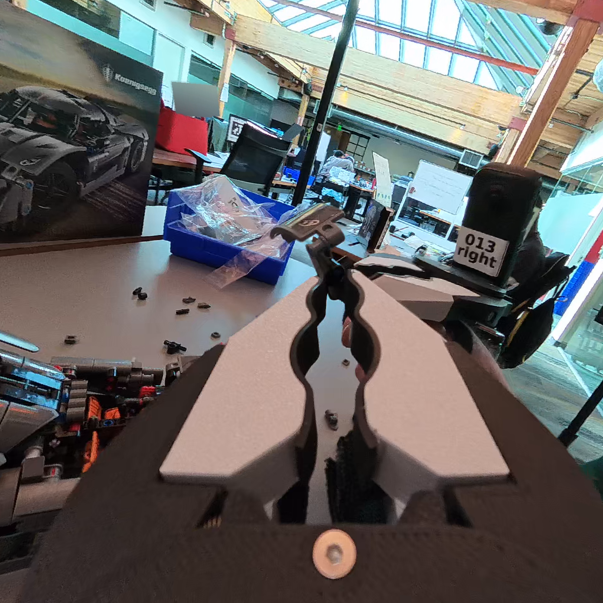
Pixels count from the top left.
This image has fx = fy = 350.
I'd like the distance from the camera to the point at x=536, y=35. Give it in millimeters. about 4107 mm
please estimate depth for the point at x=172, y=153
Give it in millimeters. about 2560 mm
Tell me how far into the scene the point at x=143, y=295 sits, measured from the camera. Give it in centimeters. about 46.0 cm
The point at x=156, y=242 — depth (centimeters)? about 65.7 cm
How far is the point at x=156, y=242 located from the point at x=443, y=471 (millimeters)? about 671 mm
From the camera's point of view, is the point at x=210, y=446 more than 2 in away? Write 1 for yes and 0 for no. 1
